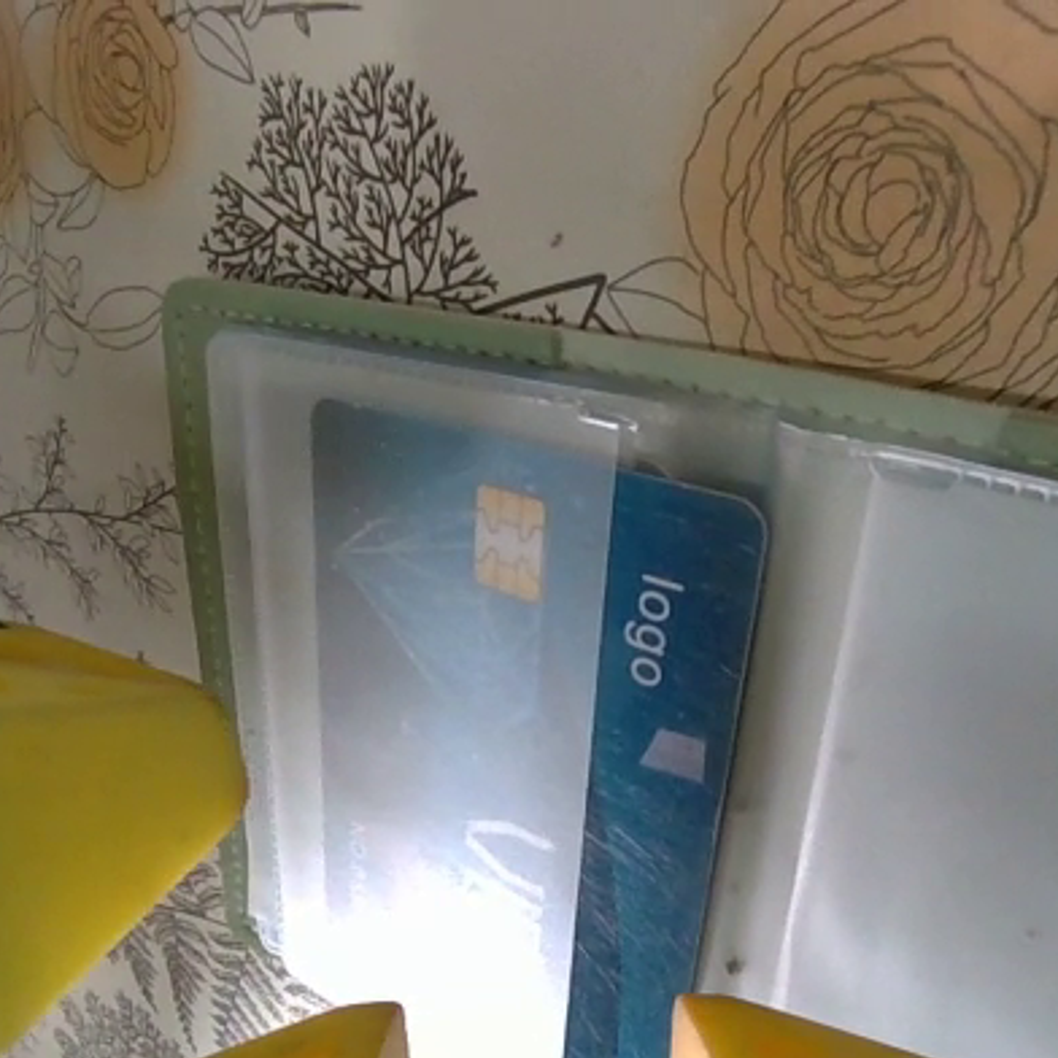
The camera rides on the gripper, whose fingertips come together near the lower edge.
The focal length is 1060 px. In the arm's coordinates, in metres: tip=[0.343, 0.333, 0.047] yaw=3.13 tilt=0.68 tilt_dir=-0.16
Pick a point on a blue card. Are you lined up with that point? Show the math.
Blue card: at (670, 813)
Going straight down, the gripper lands at: (705, 898)
Error right in the image ~ -0.004 m
Error up in the image ~ 0.010 m
Image right, in the arm's axes = (cos(yaw), sin(yaw)) = (cos(3.13), sin(3.13)) = (-1.000, 0.012)
Image up, in the arm's axes = (-sin(yaw), cos(yaw)) = (-0.012, -1.000)
Move = error right * image right + error up * image up = -0.004 * (-1.000, 0.012) + 0.010 * (-0.012, -1.000) = (0.004, -0.010) m
Target = tip + move = (0.343, 0.333) + (0.004, -0.010) = (0.347, 0.323) m
Length of the move = sqrt(0.004**2 + (-0.010)**2) = 0.011 m
Lined up (within 0.02 m)? 0.011 < 0.02, so yes
